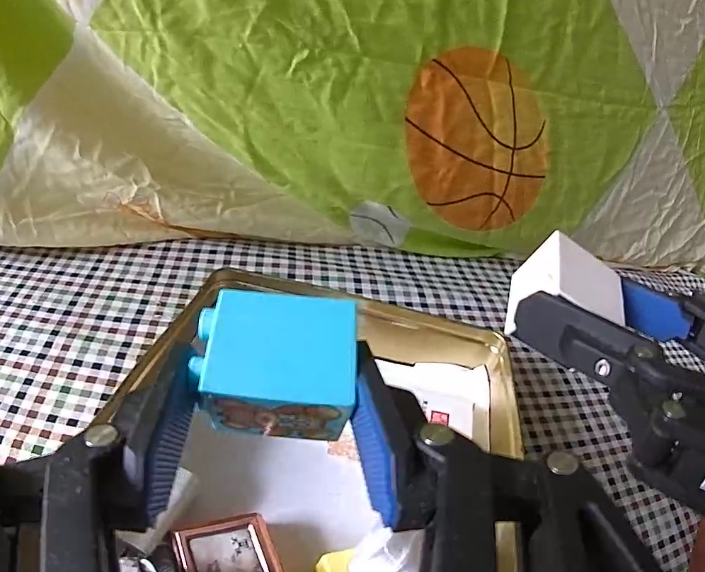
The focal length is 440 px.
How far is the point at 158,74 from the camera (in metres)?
0.257

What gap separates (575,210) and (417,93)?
221 millimetres

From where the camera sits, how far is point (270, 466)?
0.212 m

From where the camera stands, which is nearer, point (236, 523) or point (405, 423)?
point (405, 423)

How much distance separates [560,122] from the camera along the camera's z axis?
1.111 ft

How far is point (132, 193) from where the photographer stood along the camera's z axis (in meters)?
0.315

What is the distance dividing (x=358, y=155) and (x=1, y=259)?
328 mm

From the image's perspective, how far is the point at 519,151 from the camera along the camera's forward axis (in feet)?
1.138

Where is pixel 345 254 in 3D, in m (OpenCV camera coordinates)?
(-0.007, -0.030, 0.410)

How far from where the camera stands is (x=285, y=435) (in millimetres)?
118

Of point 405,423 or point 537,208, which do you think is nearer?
point 405,423

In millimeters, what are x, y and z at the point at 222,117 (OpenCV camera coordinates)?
(-93, -123, 289)

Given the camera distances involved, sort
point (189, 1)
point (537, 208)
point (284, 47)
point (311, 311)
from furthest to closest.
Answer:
1. point (537, 208)
2. point (284, 47)
3. point (189, 1)
4. point (311, 311)

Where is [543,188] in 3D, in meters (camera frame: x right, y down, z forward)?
(0.185, -0.086, 0.376)

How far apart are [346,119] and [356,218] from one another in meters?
0.098

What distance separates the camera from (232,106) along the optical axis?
283mm

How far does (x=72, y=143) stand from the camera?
0.890 feet

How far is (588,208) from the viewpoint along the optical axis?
40.6 centimetres

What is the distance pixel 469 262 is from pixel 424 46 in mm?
229

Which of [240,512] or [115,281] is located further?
[115,281]

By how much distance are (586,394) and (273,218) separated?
309 mm

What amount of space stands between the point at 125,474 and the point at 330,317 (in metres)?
0.065

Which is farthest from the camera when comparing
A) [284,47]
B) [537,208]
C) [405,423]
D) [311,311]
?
[537,208]
